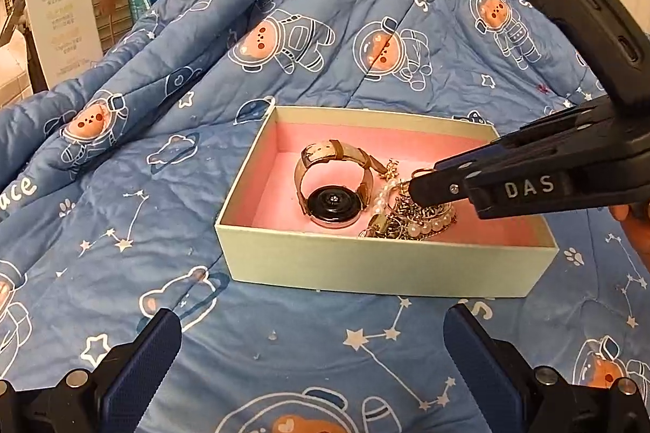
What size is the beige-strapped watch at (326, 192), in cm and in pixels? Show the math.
Real size ≈ 6.0 cm
Opposite edges: (312, 220), (352, 146)
Size in the image = √((352 − 312)² + (220 − 146)²) = 84 px
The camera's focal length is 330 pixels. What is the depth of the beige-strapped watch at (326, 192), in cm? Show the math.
Distance from the camera = focal length × real size / size in the image = 330 × 6.0 / 84 = 23.6 cm
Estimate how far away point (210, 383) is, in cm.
14.7
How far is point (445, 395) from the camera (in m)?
0.143
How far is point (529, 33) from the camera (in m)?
0.352
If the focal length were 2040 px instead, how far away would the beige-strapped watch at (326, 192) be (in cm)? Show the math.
Distance from the camera = focal length × real size / size in the image = 2040 × 6.0 / 84 = 145.7 cm
